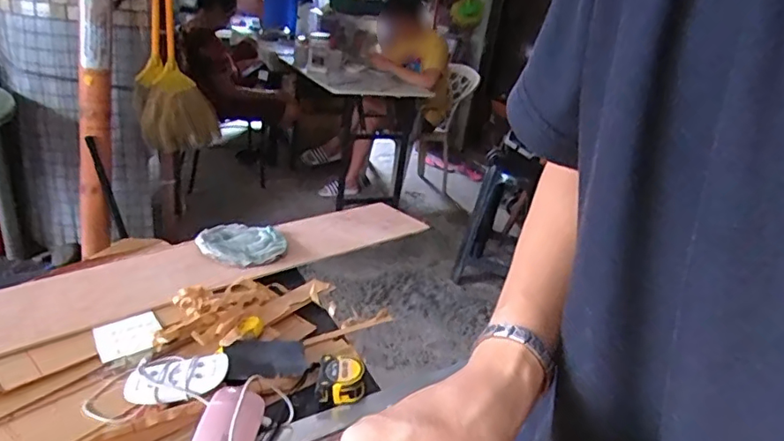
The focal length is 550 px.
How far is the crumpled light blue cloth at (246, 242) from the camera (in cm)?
106.0
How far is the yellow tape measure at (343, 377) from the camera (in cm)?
74.8
